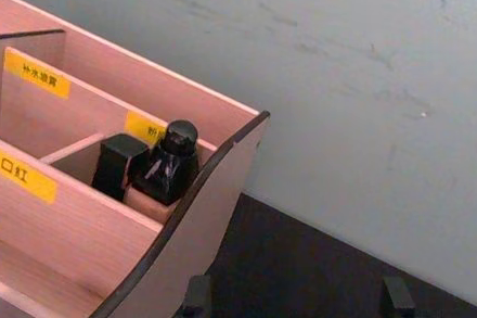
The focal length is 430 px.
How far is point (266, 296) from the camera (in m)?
0.34
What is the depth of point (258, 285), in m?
0.34
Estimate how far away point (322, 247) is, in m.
0.42
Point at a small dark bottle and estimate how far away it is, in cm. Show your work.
Location: (169, 174)
Edges: (153, 197), (195, 128)
Size in pixels = sqrt((195 - 153)^2 + (197 - 128)^2) = 81 px
Physical size: about 4.1 cm
Distance = focal length * physical size / size in pixels = 430 * 4.1 / 81 = 21.8 cm
